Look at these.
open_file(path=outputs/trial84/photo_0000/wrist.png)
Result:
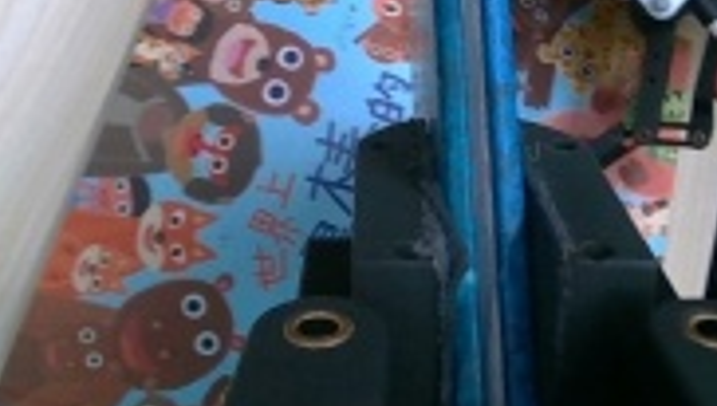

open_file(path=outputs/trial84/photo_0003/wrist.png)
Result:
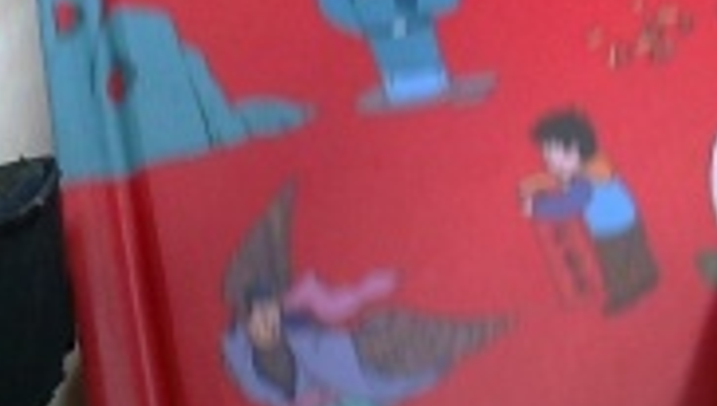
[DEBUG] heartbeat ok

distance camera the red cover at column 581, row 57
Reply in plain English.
It's roughly 4.1 inches from the lens.
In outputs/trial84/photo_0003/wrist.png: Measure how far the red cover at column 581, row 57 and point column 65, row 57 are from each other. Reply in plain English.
2.5 inches
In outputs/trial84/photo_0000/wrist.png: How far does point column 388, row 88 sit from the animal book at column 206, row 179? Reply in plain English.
It's about 3.6 inches.
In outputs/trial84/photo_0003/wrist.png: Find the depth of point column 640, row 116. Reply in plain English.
4.1 inches from the camera.
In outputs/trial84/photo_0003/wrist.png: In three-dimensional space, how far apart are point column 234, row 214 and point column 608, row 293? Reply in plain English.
My estimate is 1.7 inches.
